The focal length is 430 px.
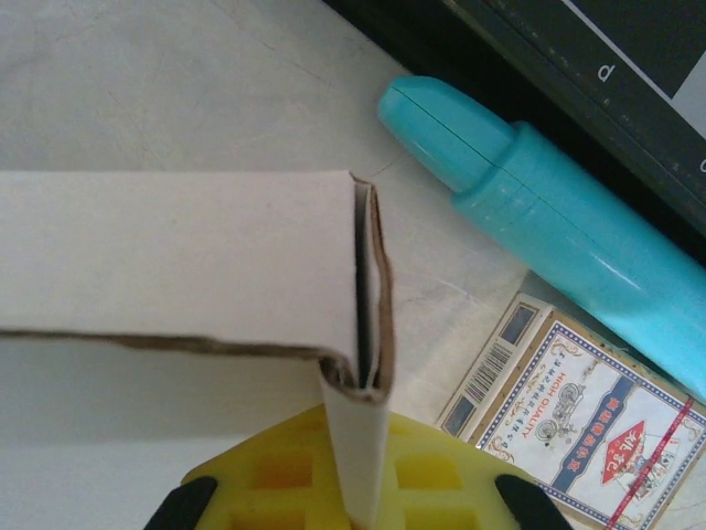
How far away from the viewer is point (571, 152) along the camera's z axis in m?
0.121

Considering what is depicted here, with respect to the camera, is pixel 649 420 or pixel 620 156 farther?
pixel 649 420

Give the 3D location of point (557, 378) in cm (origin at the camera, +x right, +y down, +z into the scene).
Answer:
(6.9, 3.7, 14.2)

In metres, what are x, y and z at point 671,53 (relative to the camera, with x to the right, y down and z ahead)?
(0.080, -0.053, 0.107)

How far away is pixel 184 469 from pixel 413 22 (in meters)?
0.153

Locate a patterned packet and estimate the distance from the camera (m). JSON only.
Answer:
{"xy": [585, 431], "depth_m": 0.147}

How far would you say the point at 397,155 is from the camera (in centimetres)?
13.9

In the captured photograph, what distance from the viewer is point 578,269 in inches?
5.04

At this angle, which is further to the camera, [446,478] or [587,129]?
[587,129]

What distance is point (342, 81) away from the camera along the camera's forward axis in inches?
5.21

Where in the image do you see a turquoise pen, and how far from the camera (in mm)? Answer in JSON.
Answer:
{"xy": [552, 209], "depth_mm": 119}

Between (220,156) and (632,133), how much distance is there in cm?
11.2

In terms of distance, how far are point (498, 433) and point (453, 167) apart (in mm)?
87

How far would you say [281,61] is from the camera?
0.128m

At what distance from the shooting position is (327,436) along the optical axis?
76 mm

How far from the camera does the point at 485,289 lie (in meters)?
0.152

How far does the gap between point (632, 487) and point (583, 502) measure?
0.066 feet

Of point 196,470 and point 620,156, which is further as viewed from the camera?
point 620,156

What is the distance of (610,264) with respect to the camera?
126 mm
